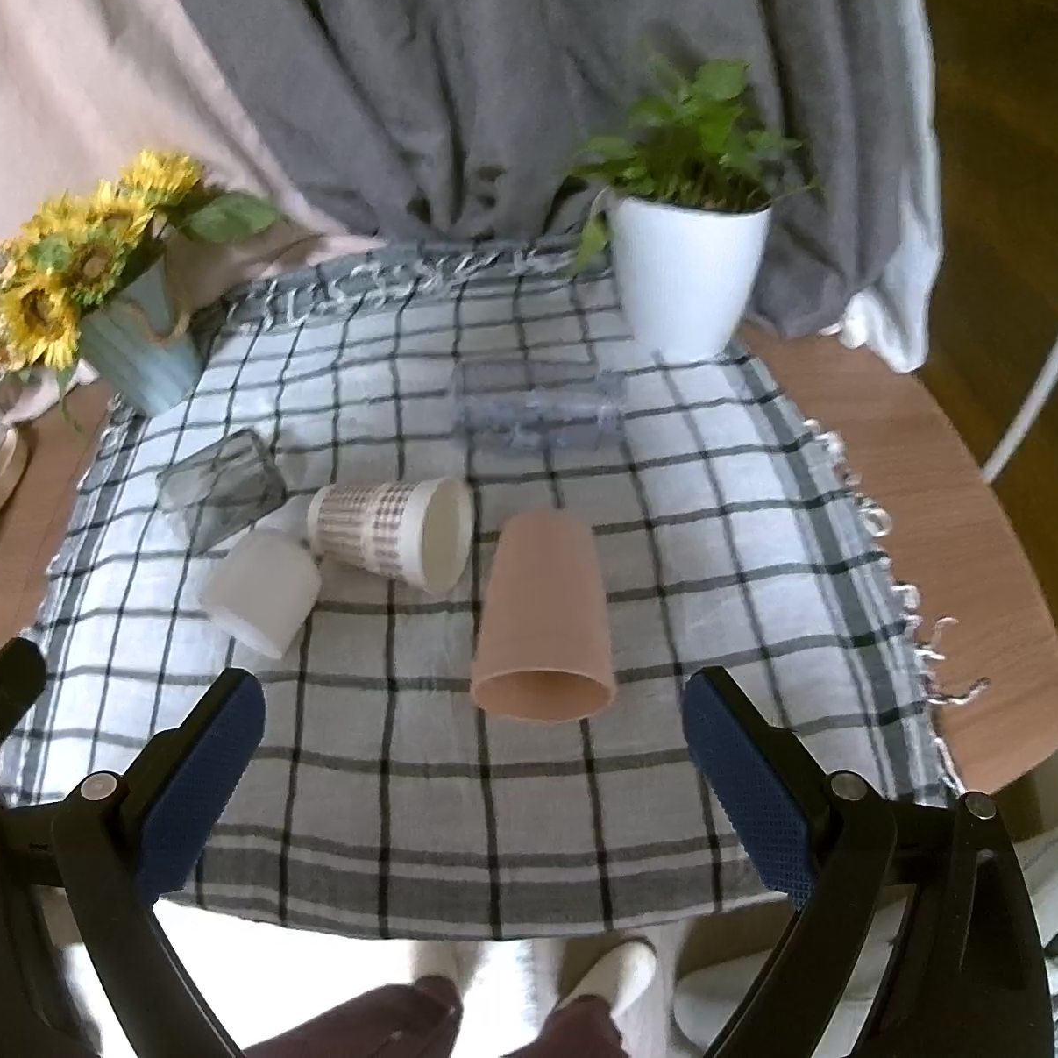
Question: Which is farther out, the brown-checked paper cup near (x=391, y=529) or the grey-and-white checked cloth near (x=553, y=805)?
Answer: The brown-checked paper cup, I'd say.

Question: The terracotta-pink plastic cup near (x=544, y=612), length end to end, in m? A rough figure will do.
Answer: I'd guess 0.12m.

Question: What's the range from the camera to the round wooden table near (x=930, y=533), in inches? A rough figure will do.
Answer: It's about 12in away.

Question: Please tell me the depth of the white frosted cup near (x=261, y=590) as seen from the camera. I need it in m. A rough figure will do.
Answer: It's roughly 0.30m from the lens.

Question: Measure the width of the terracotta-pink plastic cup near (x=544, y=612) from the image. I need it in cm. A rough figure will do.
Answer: 6cm wide.

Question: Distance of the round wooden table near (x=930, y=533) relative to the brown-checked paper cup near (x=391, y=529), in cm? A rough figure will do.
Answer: Best guess: 41cm.

